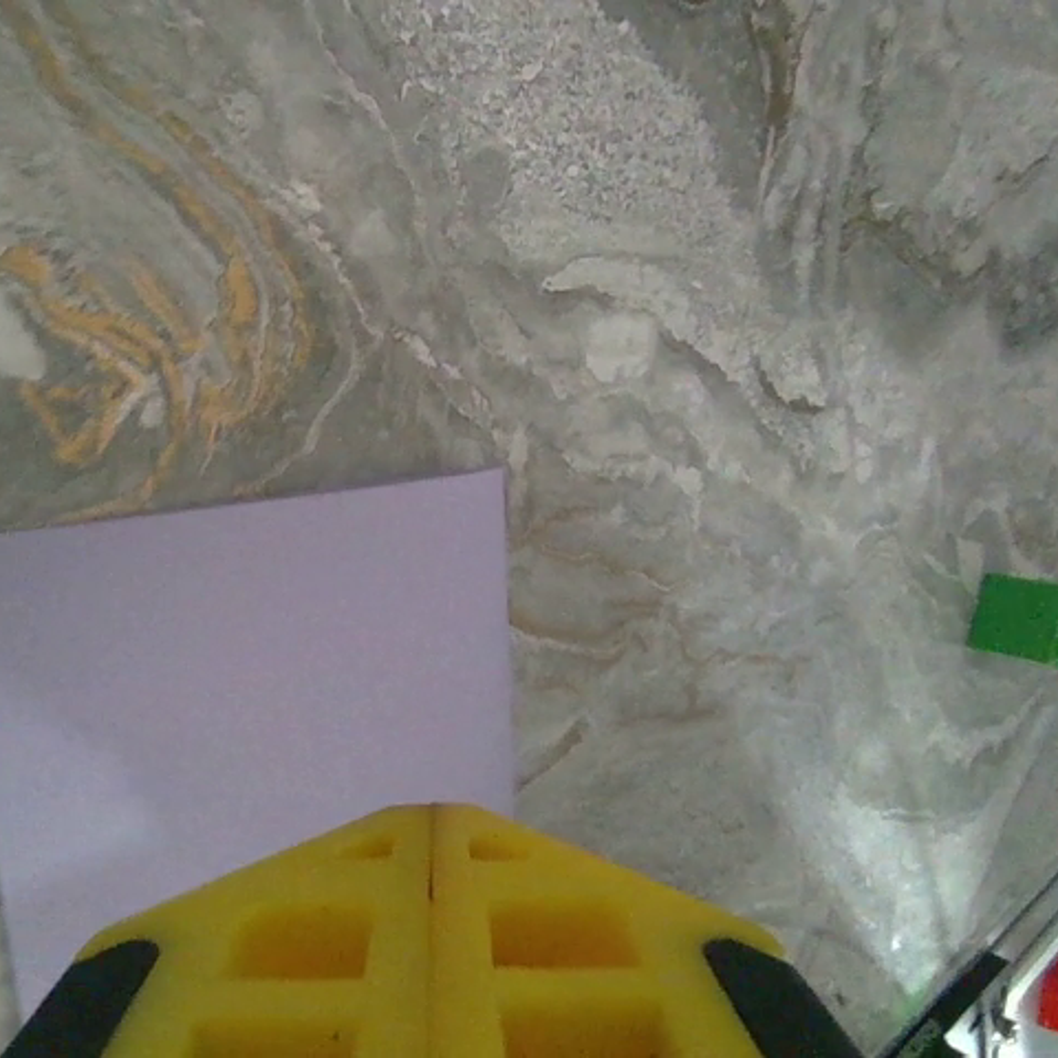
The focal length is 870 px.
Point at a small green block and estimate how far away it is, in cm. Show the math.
Location: (1026, 618)
Endpoints: (1020, 657), (1036, 580)
Size in pixels = sqrt((1036 - 1020)^2 + (657 - 580)^2) = 79 px
Physical size: about 3.1 cm
Depth = focal length * physical size / size in pixels = 870 * 3.1 / 79 = 34.1 cm
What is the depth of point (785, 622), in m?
0.255
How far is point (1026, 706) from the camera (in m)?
0.411
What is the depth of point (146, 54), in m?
0.120
